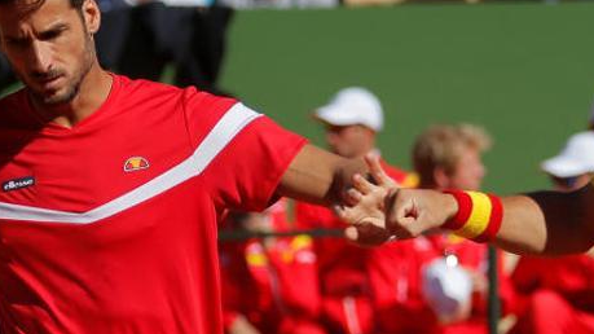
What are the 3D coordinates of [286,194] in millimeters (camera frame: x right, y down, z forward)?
(-24, 64, 9024)

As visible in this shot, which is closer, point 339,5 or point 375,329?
point 375,329

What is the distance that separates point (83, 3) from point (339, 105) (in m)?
8.85

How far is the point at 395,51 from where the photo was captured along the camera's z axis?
19.2m

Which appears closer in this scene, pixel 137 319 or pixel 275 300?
pixel 137 319

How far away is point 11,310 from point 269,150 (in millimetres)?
700

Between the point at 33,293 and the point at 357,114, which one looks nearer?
the point at 33,293

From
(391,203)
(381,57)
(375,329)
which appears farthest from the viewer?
(381,57)

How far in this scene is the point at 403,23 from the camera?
758 inches

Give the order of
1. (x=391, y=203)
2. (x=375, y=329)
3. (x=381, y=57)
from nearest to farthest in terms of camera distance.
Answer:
(x=391, y=203) → (x=375, y=329) → (x=381, y=57)

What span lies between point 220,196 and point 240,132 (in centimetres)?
16

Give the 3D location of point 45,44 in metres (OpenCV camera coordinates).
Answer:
(-0.57, -0.28, 8.86)

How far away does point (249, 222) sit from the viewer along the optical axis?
17.0 metres

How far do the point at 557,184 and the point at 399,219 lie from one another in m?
8.67

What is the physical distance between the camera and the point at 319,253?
1648 centimetres

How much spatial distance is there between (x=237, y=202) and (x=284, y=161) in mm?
155

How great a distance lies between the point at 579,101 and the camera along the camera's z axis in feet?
62.9

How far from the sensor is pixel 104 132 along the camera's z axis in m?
9.02

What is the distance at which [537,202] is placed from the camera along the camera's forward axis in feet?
30.7

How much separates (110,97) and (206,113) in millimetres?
232

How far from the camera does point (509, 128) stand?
19.2 meters

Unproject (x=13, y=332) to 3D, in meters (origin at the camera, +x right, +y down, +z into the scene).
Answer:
(-0.65, 0.38, 8.93)

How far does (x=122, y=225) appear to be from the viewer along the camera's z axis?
8837 mm
